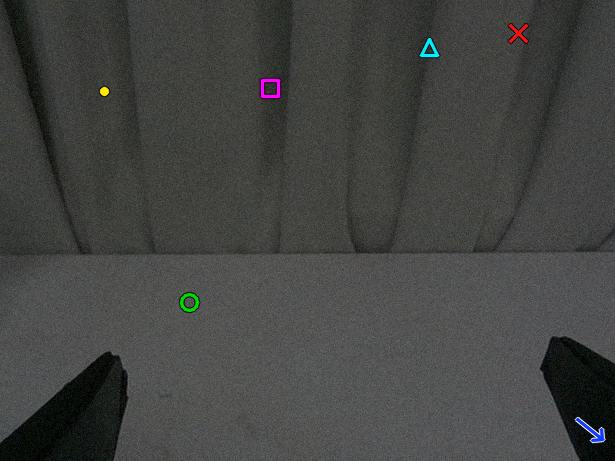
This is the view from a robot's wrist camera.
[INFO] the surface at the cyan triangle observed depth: 46.1 cm.
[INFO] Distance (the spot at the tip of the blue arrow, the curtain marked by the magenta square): 43.8 cm.
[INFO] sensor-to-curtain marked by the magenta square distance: 48.5 cm.
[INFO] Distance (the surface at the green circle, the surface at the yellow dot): 22.0 cm.
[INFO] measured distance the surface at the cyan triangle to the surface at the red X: 7.2 cm.
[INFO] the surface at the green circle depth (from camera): 52.2 cm.
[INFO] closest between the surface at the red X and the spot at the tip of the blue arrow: The spot at the tip of the blue arrow.
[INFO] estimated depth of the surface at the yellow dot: 47.9 cm.
